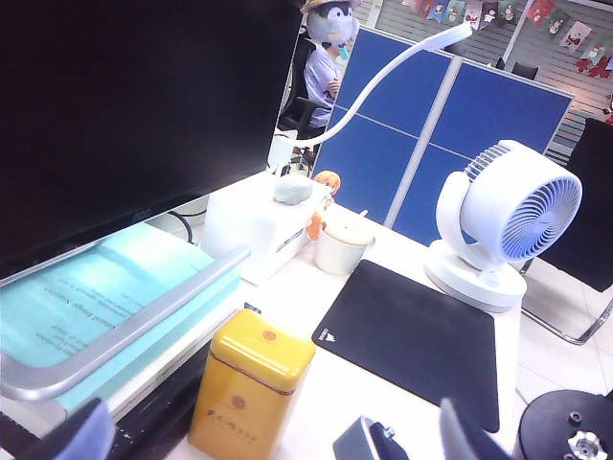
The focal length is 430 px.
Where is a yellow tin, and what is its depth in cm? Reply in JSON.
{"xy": [251, 388], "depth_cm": 37.4}
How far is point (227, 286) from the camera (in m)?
0.510
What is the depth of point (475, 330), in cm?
76.6
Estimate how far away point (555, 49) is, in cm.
443.6
